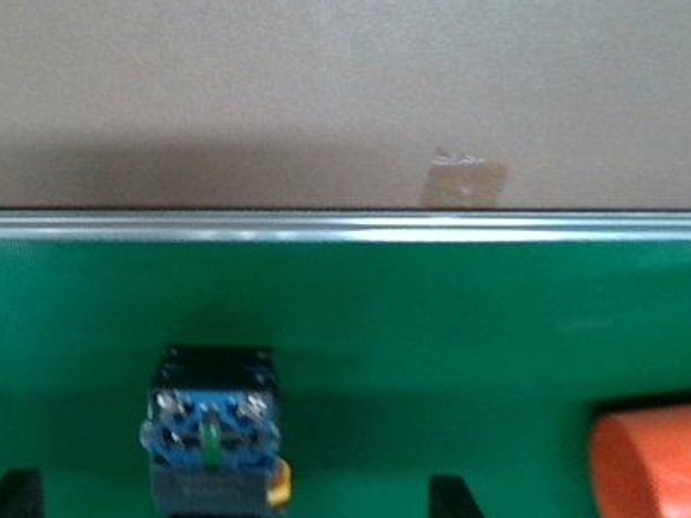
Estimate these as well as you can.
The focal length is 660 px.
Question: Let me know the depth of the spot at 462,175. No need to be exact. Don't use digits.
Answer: twenty-six centimetres

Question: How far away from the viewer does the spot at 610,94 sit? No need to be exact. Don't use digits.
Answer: twenty-five centimetres

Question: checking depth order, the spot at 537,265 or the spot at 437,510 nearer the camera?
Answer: the spot at 437,510

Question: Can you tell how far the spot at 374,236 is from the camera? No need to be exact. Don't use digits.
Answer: nineteen centimetres

